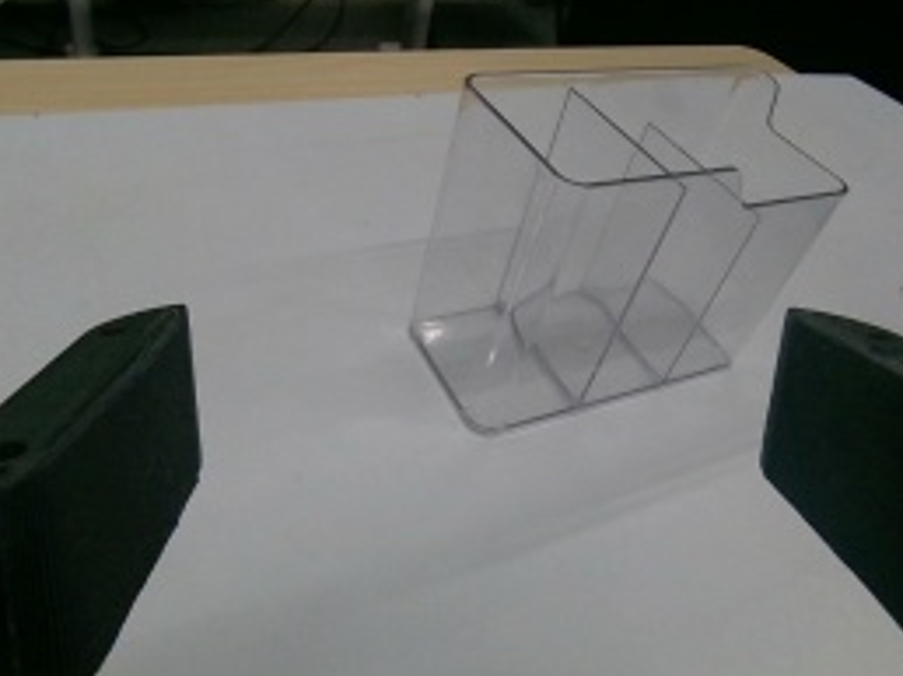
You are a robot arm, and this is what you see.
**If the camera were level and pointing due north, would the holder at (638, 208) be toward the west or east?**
East

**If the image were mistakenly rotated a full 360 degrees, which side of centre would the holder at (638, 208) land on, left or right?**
Right

